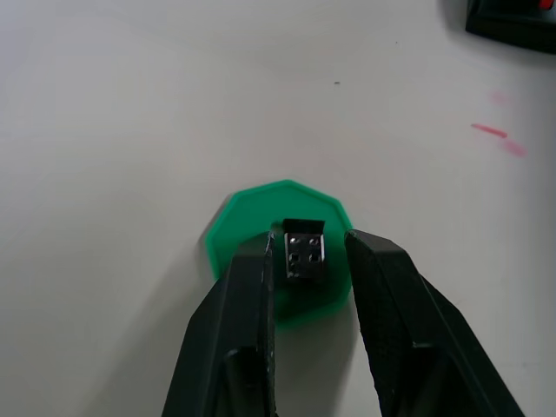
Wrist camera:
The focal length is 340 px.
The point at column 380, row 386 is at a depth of 7.2 centimetres.
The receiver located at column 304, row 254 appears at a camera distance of 10.1 centimetres.
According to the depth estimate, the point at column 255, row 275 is 7.0 centimetres from the camera.
